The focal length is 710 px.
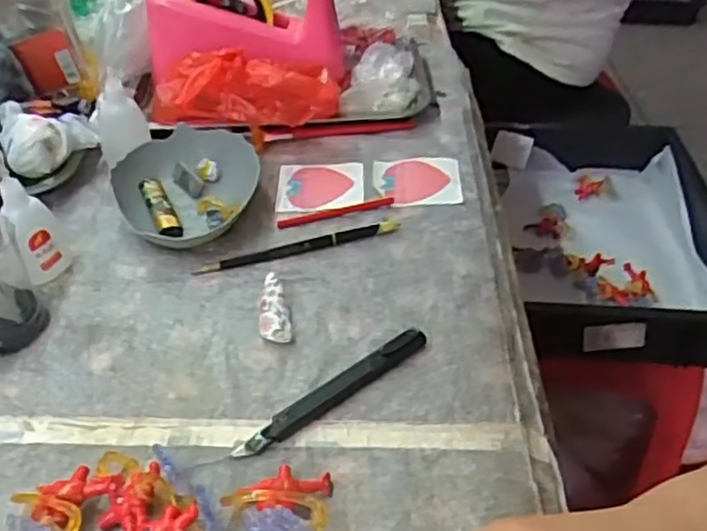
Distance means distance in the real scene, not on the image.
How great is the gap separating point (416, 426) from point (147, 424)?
160 millimetres

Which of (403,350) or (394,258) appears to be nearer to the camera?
(403,350)

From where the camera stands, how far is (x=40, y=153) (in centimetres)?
59.3

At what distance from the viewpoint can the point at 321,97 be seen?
665 mm

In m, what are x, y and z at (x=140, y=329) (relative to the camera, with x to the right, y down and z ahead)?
(-0.148, 0.044, 0.482)

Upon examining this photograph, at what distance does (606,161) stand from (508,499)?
0.855 metres

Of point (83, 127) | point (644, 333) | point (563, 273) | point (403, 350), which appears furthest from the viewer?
point (563, 273)

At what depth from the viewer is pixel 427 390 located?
1.431 feet

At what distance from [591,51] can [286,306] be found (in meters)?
0.903

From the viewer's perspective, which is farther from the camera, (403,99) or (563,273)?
(563,273)

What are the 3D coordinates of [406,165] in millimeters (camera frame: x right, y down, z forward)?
(44, -86, 641)

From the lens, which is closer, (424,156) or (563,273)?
(424,156)

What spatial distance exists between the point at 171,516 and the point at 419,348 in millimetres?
194

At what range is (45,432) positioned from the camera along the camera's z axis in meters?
0.408

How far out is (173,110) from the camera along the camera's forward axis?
26.39 inches

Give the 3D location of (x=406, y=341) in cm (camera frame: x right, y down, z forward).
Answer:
(3.3, 4.9, 45.6)

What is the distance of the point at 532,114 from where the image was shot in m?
1.138

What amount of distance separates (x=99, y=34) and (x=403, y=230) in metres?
0.412

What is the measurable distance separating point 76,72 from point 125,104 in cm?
12.1

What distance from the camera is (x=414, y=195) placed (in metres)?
0.601

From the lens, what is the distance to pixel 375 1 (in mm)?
792

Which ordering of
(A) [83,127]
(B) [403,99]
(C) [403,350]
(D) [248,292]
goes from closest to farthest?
(C) [403,350], (D) [248,292], (A) [83,127], (B) [403,99]

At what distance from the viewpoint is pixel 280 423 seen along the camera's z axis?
40.5 cm
